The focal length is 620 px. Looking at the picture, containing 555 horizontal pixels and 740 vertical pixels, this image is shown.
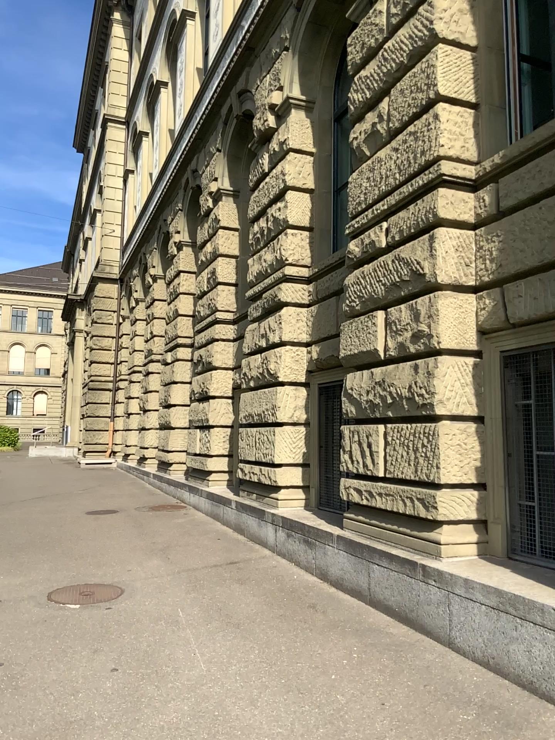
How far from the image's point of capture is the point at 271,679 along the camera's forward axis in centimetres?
367

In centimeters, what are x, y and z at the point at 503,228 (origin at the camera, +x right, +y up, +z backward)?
(167, 98, -454)

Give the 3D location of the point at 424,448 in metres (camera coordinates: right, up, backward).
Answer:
(1.16, -0.67, -4.81)

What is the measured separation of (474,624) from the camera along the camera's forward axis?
3916mm

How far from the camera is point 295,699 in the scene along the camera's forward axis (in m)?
3.43

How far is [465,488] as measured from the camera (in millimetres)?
4672

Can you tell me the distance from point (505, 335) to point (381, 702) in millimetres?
2628

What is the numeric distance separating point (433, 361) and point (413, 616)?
1.89m

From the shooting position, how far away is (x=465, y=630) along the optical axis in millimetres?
3973

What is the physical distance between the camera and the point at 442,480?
186 inches

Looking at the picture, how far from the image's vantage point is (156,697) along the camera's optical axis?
343 cm

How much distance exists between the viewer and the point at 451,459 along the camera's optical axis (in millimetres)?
4730

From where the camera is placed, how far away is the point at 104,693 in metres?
3.42

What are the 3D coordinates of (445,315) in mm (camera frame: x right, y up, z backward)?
(1329, 369, -4867)
